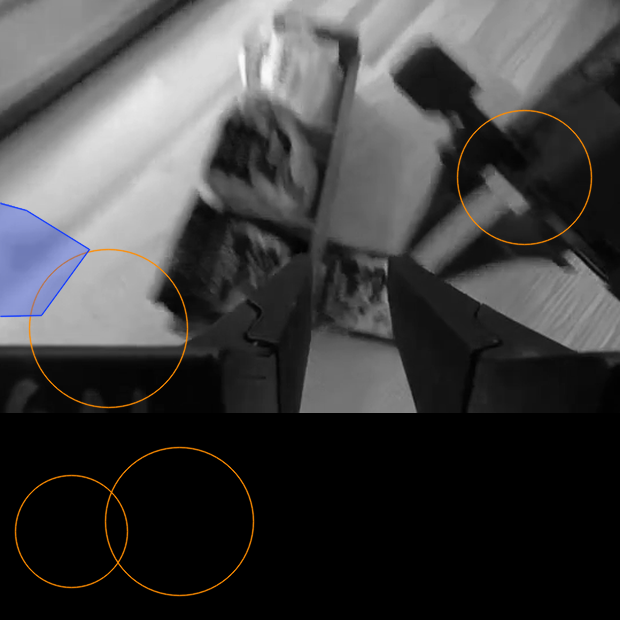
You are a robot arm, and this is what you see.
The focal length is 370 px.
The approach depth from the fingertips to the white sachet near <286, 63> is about 19.7 cm.
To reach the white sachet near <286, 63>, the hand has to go left.
